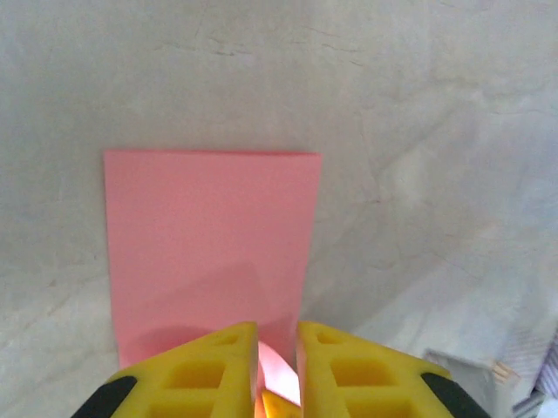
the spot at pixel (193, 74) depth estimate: 13 centimeters
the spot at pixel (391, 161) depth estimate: 21 centimeters
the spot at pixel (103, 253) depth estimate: 13 centimeters
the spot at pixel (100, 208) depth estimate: 13 centimeters
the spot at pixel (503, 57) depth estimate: 24 centimeters
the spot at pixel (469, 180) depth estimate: 26 centimeters
